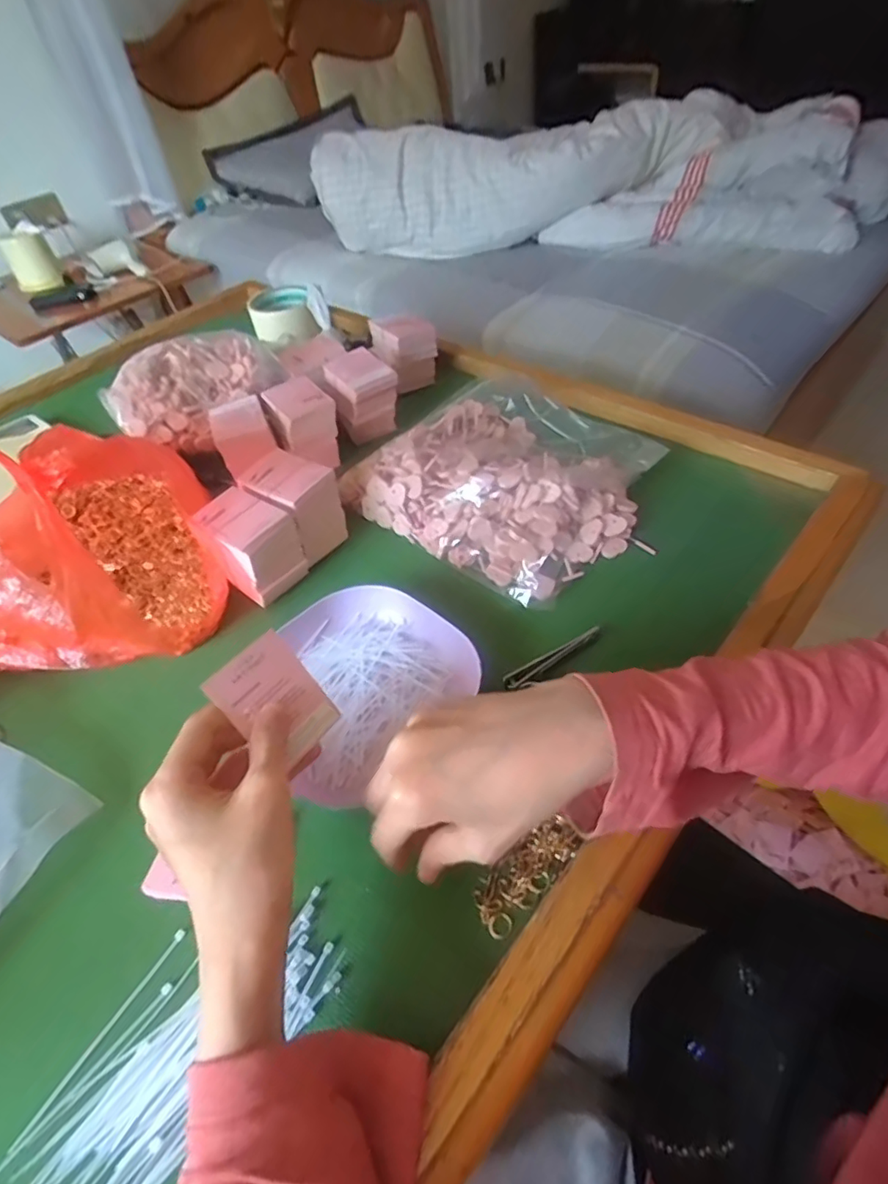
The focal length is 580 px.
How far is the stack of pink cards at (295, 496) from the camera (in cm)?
48.9
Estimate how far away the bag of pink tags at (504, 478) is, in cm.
50.8
